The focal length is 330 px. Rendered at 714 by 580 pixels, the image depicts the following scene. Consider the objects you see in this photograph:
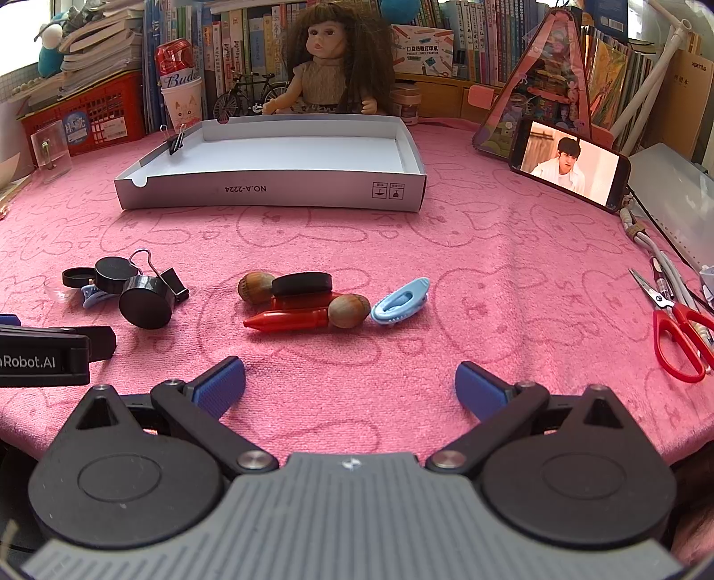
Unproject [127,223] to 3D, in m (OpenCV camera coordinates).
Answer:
(-0.218, -0.059, 0.264)

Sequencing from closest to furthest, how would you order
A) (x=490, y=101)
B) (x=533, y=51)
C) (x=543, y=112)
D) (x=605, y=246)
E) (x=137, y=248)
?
(x=137, y=248)
(x=605, y=246)
(x=533, y=51)
(x=543, y=112)
(x=490, y=101)

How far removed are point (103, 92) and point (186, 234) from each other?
54.9 cm

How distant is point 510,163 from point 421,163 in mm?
189

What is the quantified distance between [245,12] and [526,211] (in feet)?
1.973

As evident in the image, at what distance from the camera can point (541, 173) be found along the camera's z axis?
0.371m

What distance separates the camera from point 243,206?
0.282 m

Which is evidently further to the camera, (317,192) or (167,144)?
(167,144)

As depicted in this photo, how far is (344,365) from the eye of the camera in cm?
16.5

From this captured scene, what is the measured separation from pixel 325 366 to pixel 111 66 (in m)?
0.699

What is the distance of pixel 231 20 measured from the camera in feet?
1.478

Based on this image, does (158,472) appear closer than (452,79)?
Yes

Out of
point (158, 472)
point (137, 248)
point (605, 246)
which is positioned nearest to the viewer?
point (158, 472)

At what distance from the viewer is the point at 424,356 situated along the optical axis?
0.169 metres

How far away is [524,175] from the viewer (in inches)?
15.17

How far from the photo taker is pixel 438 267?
0.228 meters

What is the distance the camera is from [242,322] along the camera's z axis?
18.2 cm

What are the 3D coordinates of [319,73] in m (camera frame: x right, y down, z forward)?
(-0.054, -0.339, 0.456)

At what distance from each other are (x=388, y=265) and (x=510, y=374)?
0.110 meters

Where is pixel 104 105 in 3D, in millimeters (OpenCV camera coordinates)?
(-516, -371, 467)

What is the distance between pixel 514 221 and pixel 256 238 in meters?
0.232

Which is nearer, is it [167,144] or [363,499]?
[363,499]

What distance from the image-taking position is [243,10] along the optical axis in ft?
1.453
